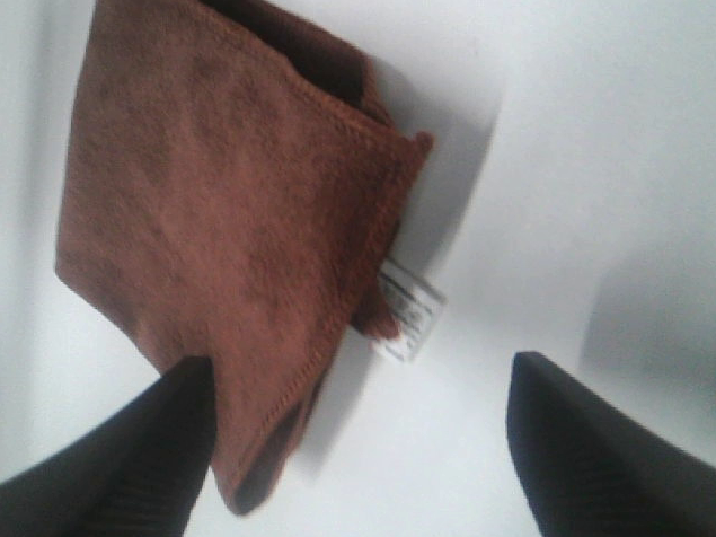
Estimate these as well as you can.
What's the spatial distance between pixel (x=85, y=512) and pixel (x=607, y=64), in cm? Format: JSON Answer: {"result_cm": 12.9}
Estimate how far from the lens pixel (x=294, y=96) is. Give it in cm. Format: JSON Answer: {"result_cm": 16.0}
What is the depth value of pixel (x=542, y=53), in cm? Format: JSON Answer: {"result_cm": 13.6}
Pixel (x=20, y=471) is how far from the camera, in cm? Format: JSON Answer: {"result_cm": 37.1}
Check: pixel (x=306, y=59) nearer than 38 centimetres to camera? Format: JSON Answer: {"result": true}
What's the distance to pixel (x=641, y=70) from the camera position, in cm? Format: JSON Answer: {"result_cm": 12.2}
